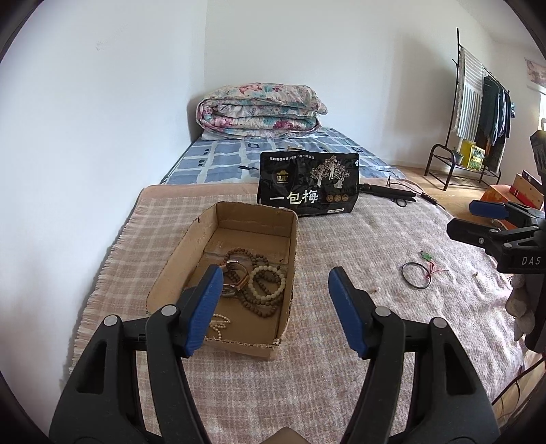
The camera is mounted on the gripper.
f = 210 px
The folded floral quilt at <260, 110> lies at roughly 1.08m from the camera.
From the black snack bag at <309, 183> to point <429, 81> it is 2.20m.
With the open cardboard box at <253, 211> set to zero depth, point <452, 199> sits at 0.95m.
